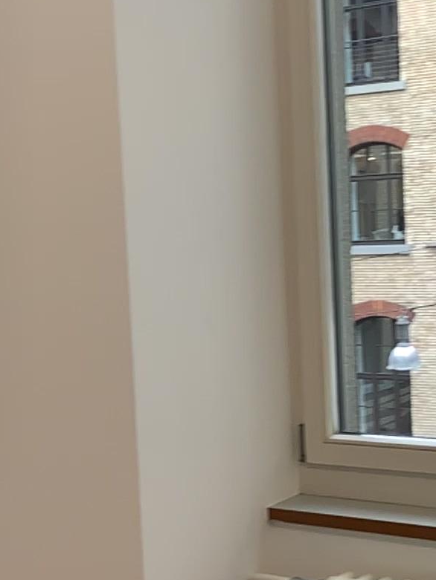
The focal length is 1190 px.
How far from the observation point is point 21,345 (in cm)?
249

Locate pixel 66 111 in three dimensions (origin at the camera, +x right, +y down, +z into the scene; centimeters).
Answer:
(-30, -35, 235)

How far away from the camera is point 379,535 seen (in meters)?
2.57

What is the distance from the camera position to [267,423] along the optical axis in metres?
2.66

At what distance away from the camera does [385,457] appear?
8.65 feet

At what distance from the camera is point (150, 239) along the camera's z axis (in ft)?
7.59

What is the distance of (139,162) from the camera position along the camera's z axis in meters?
2.29

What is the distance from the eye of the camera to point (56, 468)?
245 cm

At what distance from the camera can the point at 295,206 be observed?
2614 millimetres

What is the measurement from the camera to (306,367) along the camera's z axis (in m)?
2.67
